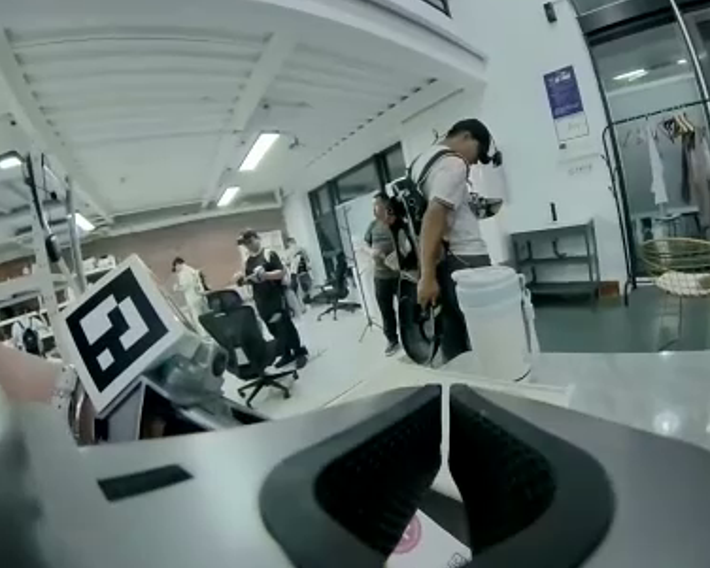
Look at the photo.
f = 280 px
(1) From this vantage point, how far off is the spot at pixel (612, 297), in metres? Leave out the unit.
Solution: 1.780
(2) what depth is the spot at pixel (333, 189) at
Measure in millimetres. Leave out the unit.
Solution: 4789
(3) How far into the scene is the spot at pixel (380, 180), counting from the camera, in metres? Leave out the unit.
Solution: 4.171
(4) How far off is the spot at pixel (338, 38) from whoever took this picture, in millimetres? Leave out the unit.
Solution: 1596
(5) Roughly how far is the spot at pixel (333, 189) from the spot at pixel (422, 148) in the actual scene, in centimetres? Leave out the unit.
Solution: 203.8
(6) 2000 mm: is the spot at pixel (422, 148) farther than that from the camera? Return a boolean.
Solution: true
